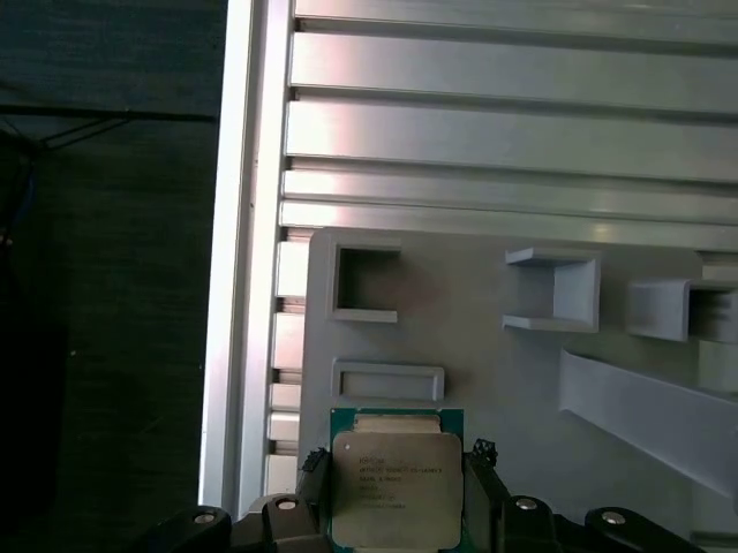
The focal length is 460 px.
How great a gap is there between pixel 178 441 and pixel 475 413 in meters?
1.017

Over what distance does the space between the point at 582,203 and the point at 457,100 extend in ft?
0.302

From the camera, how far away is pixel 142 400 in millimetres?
1077

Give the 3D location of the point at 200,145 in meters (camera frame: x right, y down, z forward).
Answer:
(-0.402, -0.329, 1.091)

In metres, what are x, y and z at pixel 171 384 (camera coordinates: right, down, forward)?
(-0.466, 0.241, 1.078)

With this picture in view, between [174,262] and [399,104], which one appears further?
[174,262]

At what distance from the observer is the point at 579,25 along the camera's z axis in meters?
0.257

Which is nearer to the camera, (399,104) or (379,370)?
(379,370)

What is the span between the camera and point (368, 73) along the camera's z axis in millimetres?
257

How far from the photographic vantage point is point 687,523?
25.0 cm

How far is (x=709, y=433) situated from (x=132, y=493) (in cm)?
123.2

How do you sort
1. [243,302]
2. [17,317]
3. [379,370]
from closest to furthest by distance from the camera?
1. [379,370]
2. [243,302]
3. [17,317]

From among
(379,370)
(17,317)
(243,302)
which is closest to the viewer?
(379,370)

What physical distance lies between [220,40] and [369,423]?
3.886ft

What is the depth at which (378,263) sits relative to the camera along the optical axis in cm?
25.0

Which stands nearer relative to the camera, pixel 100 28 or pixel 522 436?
pixel 522 436

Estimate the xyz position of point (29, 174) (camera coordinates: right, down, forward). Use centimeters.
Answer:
(-74.8, -24.0, 99.8)

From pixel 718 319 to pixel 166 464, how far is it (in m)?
1.149

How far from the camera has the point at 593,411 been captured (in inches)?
8.61

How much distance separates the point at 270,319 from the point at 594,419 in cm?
17.4

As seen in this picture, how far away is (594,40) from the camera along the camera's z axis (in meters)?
0.257

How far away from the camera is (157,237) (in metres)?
1.087

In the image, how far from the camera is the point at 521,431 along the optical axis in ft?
0.816
